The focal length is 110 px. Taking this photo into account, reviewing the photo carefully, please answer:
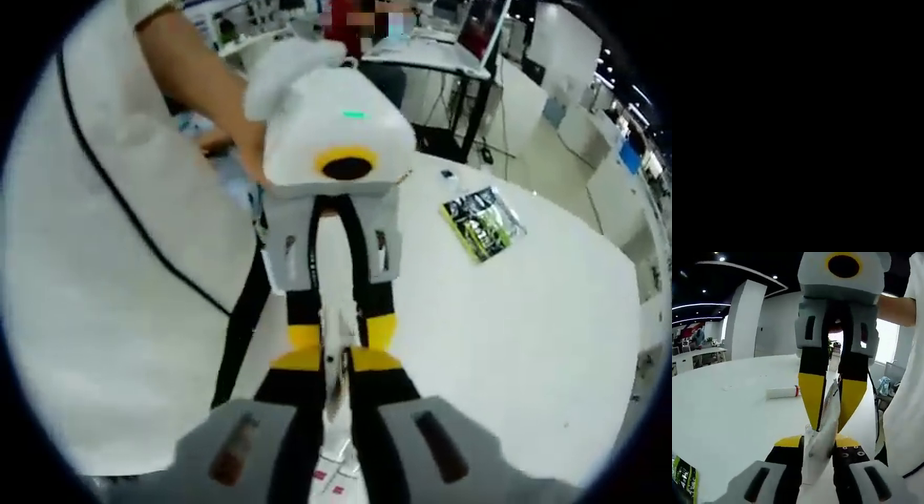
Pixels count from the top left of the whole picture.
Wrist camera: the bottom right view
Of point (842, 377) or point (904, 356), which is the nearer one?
point (842, 377)

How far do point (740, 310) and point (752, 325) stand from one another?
1.748ft

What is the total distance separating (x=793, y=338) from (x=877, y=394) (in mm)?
2355

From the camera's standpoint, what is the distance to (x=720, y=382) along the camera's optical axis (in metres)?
0.477

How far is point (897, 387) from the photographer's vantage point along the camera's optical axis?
3.761ft

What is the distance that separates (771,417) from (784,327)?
301.7 centimetres

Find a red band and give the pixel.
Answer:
(797, 391)

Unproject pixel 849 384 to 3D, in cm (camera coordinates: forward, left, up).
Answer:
(7.7, -3.8, -0.5)

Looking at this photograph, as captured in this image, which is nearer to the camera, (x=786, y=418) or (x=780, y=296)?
(x=786, y=418)

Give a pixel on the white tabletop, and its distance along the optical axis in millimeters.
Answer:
[722,409], 290 millimeters

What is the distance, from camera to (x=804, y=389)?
0.278 ft

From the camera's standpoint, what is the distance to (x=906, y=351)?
1.464 m

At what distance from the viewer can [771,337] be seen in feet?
10.306

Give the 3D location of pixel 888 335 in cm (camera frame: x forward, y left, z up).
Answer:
(164.0, -187.6, 96.3)

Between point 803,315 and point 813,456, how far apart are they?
0.411ft

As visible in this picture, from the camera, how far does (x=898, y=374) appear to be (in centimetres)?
120.6

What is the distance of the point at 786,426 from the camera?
0.277 meters

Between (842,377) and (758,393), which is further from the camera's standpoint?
(758,393)

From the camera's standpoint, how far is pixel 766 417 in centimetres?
29.8
